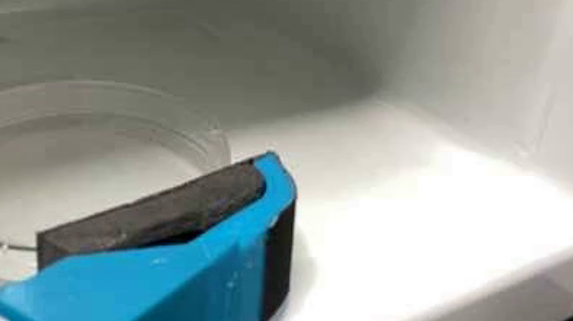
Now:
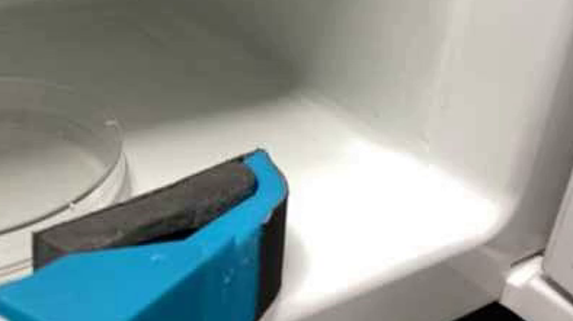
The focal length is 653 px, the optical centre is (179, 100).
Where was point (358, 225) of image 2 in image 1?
[461, 231]
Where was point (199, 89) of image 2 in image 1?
[275, 91]
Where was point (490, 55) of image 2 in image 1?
out of view
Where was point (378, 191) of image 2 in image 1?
[475, 196]
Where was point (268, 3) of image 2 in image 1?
[344, 6]
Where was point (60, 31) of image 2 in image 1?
[125, 30]
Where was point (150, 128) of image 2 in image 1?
[233, 129]
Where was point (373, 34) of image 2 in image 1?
[465, 39]
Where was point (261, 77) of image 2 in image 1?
[334, 80]
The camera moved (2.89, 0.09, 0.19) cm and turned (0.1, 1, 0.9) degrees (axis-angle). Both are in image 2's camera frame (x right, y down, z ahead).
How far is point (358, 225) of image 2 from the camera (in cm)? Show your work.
In image 1: (461, 231)
Lens distortion: small
With the camera's turn undone = (461, 231) rotated by (-0.1, -1, -0.9) degrees = (450, 227)
Disparity in x = 450 - 358 = 92 px
Pixels from centre = 450 - 179 = 271 px
Depth = (focal length * move right - pixels from centre * move ahead) / disparity = (653 * 2.89 - 271 * 0.19) / 92 = (1887.17 - 51.49) / 92 = 1835.68 / 92 = 20.0 cm
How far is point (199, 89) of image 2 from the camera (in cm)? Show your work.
In image 1: (275, 91)
Lens distortion: small
With the camera's turn undone = (275, 91) rotated by (-0.1, -1, -0.9) degrees = (263, 91)
Disparity in x = 263 - 199 = 64 px
Pixels from centre = 263 - 179 = 84 px
Depth = (focal length * move right - pixels from centre * move ahead) / disparity = (653 * 2.89 - 84 * 0.19) / 64 = (1887.17 - 15.96) / 64 = 1871.21 / 64 = 29.2 cm
